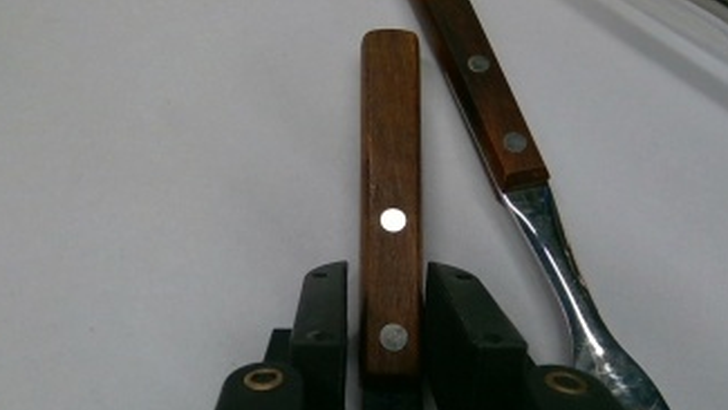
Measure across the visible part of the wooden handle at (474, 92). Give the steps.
Real size ≈ 1.3 cm
Opposite edges: (457, 100), (504, 79)
Size in pixels = √((504 - 457)² + (100 - 79)²) = 51 px
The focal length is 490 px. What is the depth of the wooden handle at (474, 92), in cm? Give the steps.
Distance from the camera = focal length · real size / size in pixels = 490 · 1.3 / 51 = 12.5 cm
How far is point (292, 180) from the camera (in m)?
0.127
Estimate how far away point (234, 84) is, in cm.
14.0
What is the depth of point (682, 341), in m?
0.112
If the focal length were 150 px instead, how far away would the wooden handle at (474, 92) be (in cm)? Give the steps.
Distance from the camera = focal length · real size / size in pixels = 150 · 1.3 / 51 = 3.8 cm
